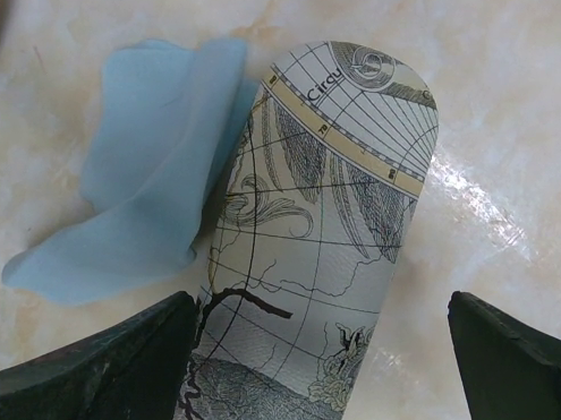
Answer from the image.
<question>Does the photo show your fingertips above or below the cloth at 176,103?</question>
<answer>Below</answer>
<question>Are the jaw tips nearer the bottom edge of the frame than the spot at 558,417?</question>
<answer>No</answer>
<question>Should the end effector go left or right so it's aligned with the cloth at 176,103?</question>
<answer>Left</answer>
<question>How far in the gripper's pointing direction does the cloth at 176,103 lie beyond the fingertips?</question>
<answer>0.059m</answer>
